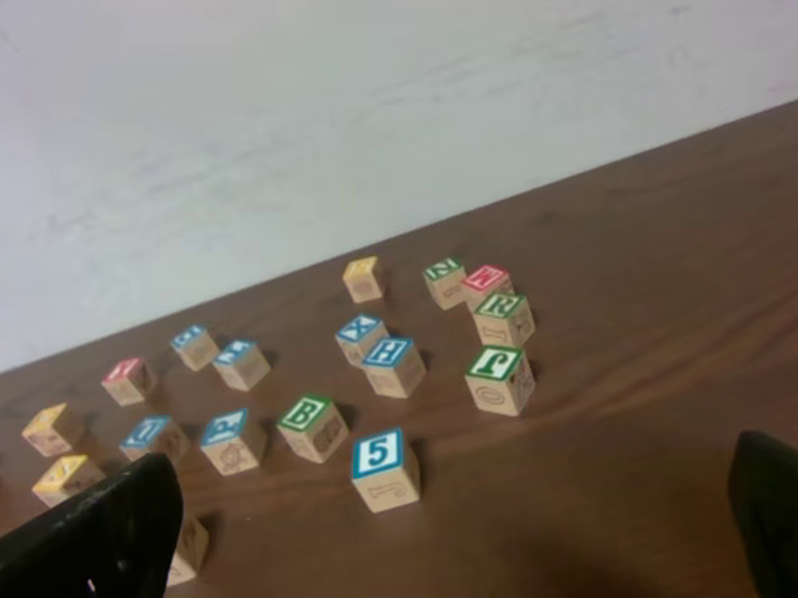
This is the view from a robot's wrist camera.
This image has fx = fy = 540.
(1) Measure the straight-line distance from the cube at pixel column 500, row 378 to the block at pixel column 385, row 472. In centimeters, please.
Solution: approx. 8.5 cm
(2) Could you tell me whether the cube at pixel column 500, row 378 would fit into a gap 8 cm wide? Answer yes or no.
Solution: yes
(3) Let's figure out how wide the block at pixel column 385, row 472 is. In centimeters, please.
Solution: approx. 3.7 cm
